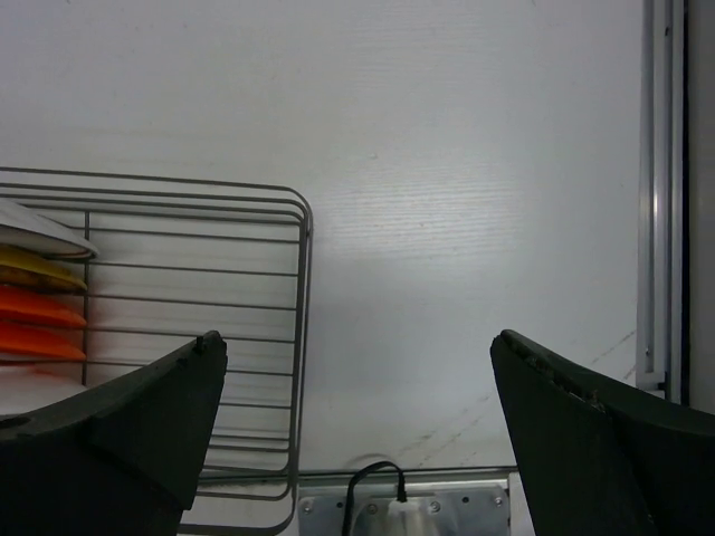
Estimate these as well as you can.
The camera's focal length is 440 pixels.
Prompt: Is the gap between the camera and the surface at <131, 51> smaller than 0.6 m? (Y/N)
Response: Y

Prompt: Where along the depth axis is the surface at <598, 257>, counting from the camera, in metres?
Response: The surface at <598, 257> sits about 0.412 m away.

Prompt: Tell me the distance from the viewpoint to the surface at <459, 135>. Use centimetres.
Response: The depth is 40.3 cm.

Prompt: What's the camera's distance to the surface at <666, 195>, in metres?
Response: Close to 0.417 m.

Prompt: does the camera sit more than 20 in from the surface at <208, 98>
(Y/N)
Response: N

